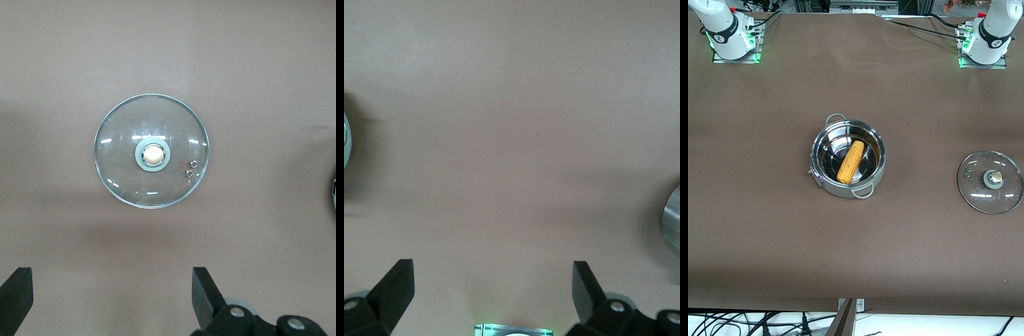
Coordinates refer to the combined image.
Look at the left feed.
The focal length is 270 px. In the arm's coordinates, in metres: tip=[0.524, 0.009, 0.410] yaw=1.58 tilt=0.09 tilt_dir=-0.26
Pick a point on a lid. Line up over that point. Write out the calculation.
Lid: pixel (151, 151)
Going straight down, the gripper lands at: (130, 166)
Offset right in the picture ≈ 0.042 m
Offset up in the picture ≈ 0.037 m
Picture right, in the arm's axes = (cos(yaw), sin(yaw)) = (cos(1.58), sin(1.58)) = (-0.009, 1.000)
Picture up, in the arm's axes = (-sin(yaw), cos(yaw)) = (-1.000, -0.009)
Move = offset right · picture right + offset up · picture up = 0.042 · (-0.009, 1.000) + 0.037 · (-1.000, -0.009) = (-0.037, 0.042) m
New position = tip + move = (0.524, 0.009) + (-0.037, 0.042) = (0.487, 0.051) m
Length of the move = √((-0.037)² + 0.042²) = 0.056 m
Lined up before moving (within 0.02 m)? 0.056 ≥ 0.02, so no
